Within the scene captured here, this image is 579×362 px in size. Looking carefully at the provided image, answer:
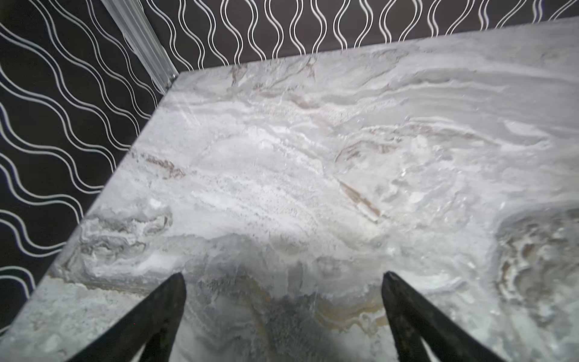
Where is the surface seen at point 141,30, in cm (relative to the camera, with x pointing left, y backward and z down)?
(27.0, -37.6, -25.0)

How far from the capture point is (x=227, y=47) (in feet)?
1.34

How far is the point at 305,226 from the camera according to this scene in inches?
7.09

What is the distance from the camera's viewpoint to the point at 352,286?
0.15 metres

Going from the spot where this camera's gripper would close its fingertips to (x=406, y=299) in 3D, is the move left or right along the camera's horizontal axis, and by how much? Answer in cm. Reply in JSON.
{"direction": "right", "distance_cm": 4.6}

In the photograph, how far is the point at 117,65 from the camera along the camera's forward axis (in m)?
0.35

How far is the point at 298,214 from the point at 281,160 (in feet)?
0.22

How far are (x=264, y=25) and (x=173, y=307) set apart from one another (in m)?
0.43

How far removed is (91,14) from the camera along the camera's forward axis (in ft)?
1.03

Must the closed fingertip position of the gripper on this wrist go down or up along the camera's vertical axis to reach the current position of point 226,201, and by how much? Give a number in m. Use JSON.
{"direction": "up", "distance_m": 0.025}

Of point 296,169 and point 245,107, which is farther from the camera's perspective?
point 245,107

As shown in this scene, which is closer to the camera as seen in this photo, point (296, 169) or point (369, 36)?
point (296, 169)

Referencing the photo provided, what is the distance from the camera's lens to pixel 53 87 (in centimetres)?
26.0

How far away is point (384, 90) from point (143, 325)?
1.048 ft

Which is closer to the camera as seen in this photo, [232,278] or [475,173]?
[232,278]

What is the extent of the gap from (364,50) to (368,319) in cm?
37.2

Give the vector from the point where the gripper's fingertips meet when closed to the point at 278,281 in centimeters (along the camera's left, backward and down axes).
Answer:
(0.6, -6.3, 2.7)

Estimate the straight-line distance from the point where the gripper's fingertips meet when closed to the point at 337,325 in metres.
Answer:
0.07

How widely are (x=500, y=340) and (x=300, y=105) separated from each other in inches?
10.60

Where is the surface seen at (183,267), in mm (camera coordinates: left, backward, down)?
(89, -174, 75)

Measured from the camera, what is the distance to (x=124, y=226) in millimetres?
208

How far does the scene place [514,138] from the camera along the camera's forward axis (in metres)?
0.20

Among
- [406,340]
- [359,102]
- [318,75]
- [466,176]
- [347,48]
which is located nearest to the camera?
[406,340]

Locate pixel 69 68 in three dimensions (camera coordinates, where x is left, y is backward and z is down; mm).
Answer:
(300, -279, -136)

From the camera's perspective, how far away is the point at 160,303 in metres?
0.08

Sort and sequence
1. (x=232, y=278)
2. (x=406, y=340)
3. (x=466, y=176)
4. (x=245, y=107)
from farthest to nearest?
(x=245, y=107) → (x=466, y=176) → (x=232, y=278) → (x=406, y=340)

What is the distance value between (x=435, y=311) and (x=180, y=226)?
0.20 m
